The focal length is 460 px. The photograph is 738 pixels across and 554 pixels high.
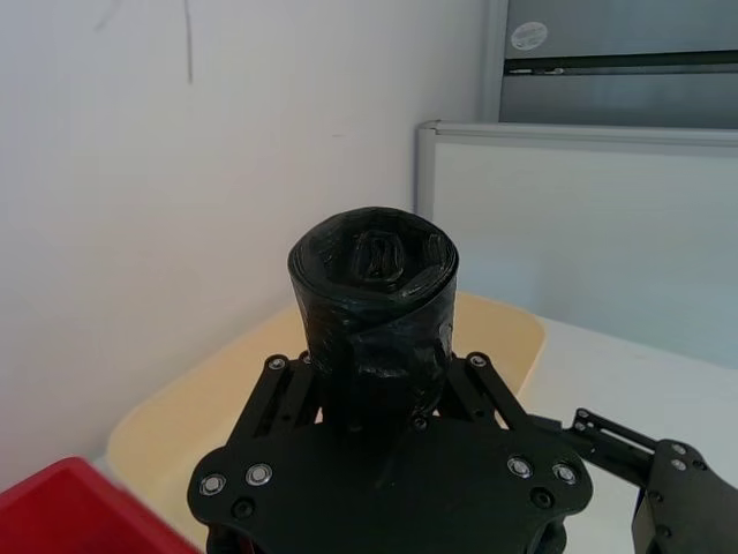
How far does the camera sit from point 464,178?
0.753m

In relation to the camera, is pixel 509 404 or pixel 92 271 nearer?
pixel 509 404

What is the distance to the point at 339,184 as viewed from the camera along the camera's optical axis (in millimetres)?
625

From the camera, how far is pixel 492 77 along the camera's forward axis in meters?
0.922

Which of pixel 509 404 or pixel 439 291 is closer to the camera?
pixel 439 291

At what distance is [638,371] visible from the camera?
60.5 centimetres

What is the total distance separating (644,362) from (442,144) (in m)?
0.445

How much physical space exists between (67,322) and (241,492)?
0.341m

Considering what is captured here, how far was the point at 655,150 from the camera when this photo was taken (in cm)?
61.1

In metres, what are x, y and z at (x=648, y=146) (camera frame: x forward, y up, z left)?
(0.612, 0.181, -0.382)

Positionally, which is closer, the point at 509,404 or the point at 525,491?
the point at 525,491

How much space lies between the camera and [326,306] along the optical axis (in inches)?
4.66

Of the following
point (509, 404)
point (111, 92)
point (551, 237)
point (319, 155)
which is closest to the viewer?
point (509, 404)

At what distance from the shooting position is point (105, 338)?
0.403 meters

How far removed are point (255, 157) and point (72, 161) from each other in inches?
7.33

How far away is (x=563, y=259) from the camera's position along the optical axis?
28.40 inches

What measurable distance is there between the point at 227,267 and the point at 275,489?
41.6 centimetres

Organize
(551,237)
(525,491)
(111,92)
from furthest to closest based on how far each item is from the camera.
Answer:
(551,237) → (111,92) → (525,491)

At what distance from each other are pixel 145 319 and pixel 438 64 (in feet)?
2.025

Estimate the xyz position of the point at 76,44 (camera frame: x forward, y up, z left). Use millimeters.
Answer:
(334, 174, 216)

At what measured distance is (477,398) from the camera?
0.147 m

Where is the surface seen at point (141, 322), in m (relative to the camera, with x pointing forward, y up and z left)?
(0.429, -0.041, 0.215)

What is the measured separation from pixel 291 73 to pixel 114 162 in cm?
22.6
